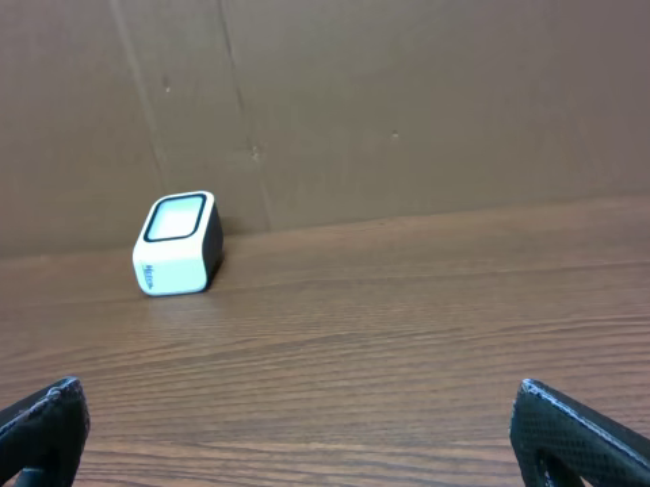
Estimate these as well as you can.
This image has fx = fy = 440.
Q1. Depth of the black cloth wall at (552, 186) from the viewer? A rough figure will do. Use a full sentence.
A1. No black cloth wall in view, so I can't say.

Q2. Which is nearer to us in this shot, the point at (285, 288) or the point at (61, 411)? Tell me briefly.
A2. Going with the point at (61, 411).

